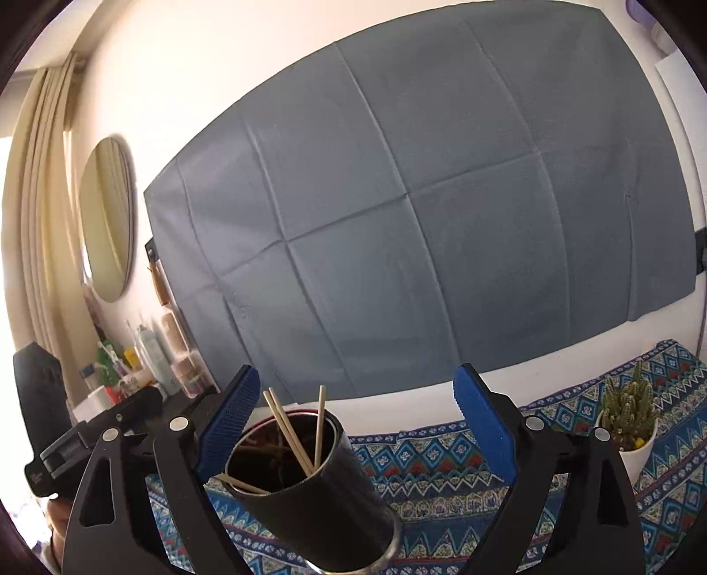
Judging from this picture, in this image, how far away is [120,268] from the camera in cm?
62.0

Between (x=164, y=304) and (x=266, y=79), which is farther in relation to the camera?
(x=164, y=304)

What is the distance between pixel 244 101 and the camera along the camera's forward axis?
1.246 ft

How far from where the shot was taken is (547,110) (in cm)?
25.2

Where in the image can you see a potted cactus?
[628,421]

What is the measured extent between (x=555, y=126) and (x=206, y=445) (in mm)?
488

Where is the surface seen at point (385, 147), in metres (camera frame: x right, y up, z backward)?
(0.047, 0.210, -0.348)

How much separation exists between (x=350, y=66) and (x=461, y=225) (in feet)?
1.005

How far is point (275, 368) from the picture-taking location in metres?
0.529

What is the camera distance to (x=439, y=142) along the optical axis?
0.323m

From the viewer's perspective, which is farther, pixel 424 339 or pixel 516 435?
pixel 424 339

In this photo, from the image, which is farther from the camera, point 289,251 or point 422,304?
point 289,251

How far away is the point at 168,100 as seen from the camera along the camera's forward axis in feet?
1.383

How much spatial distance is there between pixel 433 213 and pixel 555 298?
232 millimetres

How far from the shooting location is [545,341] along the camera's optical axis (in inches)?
13.98

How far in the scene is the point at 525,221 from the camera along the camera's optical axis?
0.317 m

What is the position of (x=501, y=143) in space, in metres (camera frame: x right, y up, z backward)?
(0.207, 0.211, -0.295)

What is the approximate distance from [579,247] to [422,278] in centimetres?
25.8
